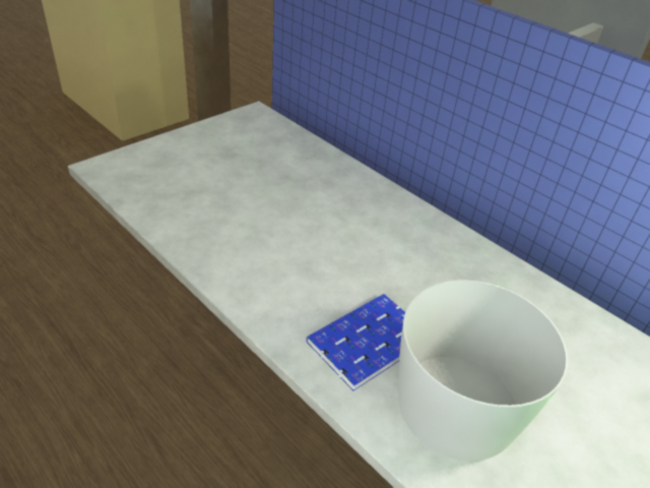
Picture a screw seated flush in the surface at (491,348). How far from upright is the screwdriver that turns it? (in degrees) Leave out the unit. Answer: 82
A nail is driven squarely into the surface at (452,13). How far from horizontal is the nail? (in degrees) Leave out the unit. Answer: 0
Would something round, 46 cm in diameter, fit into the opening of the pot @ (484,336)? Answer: Nope.
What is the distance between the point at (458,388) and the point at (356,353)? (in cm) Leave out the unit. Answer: 19
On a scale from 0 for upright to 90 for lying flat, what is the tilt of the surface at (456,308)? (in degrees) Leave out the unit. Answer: 6
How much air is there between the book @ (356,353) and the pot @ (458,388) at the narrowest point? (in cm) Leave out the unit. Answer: 2
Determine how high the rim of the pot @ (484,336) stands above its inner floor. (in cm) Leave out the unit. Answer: 18
